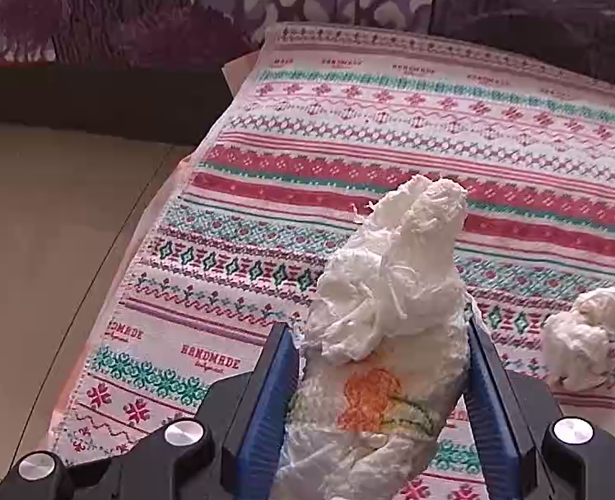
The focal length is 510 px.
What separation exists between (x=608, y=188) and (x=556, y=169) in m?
0.044

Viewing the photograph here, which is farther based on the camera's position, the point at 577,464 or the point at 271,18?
the point at 271,18

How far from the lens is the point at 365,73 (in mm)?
455

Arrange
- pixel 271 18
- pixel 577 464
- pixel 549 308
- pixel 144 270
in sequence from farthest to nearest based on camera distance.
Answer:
pixel 271 18
pixel 144 270
pixel 549 308
pixel 577 464

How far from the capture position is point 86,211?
0.773 metres

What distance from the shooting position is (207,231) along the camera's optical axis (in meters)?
0.367

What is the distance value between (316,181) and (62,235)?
54.7 centimetres

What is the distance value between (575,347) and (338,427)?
21.1 centimetres

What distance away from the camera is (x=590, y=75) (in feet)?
1.469

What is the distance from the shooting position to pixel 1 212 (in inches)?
31.54

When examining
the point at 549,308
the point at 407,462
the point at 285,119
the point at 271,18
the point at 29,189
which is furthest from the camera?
the point at 29,189

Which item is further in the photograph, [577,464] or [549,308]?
[549,308]

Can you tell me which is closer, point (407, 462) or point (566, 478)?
point (566, 478)

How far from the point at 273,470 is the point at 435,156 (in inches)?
12.65

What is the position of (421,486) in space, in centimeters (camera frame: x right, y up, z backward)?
(5.8, -13.0, -25.1)

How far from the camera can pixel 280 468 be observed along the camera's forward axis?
102 mm

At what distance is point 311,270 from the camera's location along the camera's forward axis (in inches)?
13.21

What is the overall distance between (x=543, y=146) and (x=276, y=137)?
22.0 cm

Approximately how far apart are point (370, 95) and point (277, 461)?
38.6 cm

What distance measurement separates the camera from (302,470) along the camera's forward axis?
0.100m

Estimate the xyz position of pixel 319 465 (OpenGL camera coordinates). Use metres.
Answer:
(0.001, -0.045, -0.099)

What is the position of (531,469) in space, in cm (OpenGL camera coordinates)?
(3.4, -3.5, -6.9)

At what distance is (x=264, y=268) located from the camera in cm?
34.3
